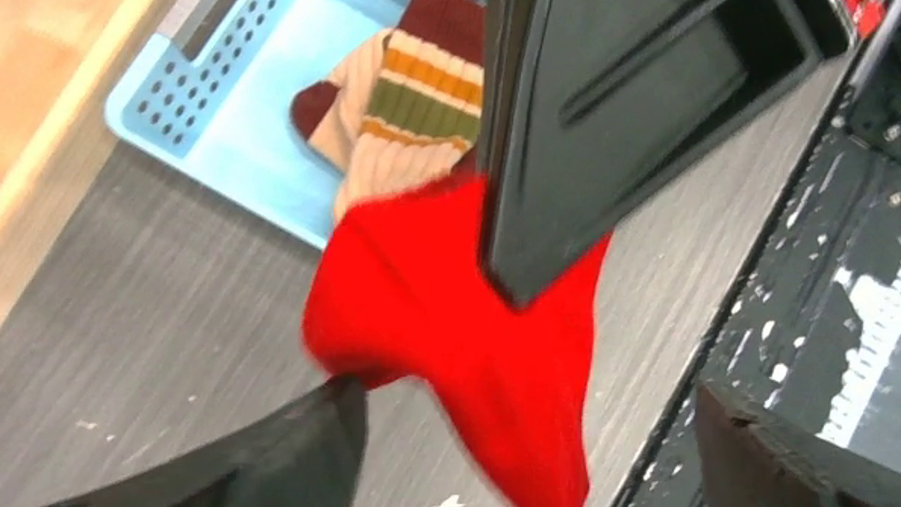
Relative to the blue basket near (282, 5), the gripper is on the right.
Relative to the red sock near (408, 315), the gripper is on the right.
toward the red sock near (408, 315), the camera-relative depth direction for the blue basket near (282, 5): closer
